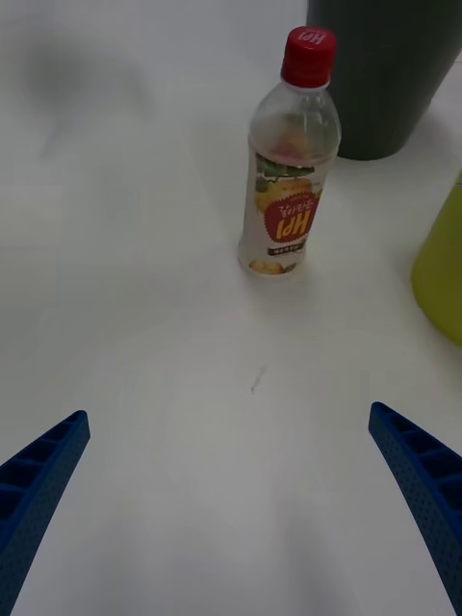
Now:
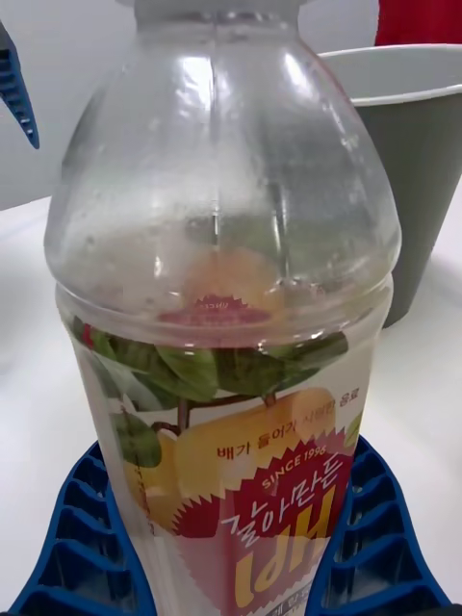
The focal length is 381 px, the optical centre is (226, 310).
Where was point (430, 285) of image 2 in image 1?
[425, 137]
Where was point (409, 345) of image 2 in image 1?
[388, 173]
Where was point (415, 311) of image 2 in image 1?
[403, 152]
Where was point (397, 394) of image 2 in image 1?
[366, 201]
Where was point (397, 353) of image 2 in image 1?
[376, 177]
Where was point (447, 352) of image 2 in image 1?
[413, 184]
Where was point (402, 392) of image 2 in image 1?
[370, 201]
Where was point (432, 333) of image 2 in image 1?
[409, 170]
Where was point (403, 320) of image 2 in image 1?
[391, 157]
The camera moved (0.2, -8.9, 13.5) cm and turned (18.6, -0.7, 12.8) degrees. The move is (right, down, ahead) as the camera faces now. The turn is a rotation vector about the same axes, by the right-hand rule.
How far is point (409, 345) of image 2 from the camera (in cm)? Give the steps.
In image 1: (388, 173)
Lens distortion: small
Without the rotation = (388, 173) rotated by (-18.6, 0.7, -12.8) degrees = (363, 271)
Shift in y = 271 - 345 = -74 px
Pixels from centre = 271 - 310 = -39 px
Depth = (focal length × move down - pixels from centre × move ahead) / shift = (381 × (-8.9) - (-39) × 13.5) / (-74) = (-3390.9 - (-526.5)) / (-74) = -2864.4 / (-74) = 38.7 cm
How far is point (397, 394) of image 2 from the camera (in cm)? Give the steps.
In image 1: (366, 201)
Lens distortion: small
Without the rotation = (366, 201) rotated by (-18.6, 0.7, -12.8) degrees = (351, 299)
Shift in y = 299 - 394 = -95 px
Pixels from centre = 299 - 310 = -11 px
Depth = (focal length × move down - pixels from centre × move ahead) / shift = (381 × (-8.9) - (-11) × 13.5) / (-95) = (-3390.9 - (-148.5)) / (-95) = -3242.4 / (-95) = 34.1 cm
